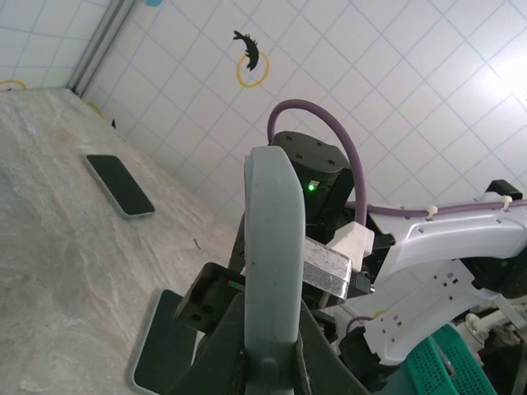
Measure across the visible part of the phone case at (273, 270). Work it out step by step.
Real size ≈ 1.2 cm
Opposite edges: (244, 270), (302, 270)
Size in pixels = 302 − 244 = 58 px
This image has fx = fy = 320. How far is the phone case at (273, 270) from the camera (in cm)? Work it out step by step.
Distance from the camera = focal length × real size / size in pixels = 320 × 1.2 / 58 = 6.6 cm
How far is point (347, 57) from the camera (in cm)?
67.1
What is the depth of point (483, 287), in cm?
40.2
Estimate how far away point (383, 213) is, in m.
0.33
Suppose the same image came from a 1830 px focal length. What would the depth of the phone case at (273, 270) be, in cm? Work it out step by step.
Distance from the camera = focal length × real size / size in pixels = 1830 × 1.2 / 58 = 37.9 cm
